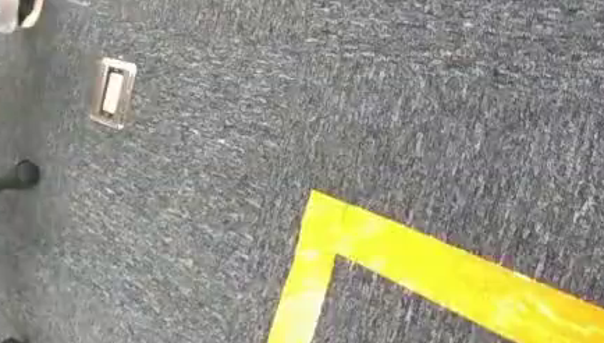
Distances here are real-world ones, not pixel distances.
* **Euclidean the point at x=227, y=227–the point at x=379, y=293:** 23.8 cm
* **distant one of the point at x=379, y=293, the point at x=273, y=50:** the point at x=273, y=50
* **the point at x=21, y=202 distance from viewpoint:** 117.3 cm
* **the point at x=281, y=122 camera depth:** 75.8 cm
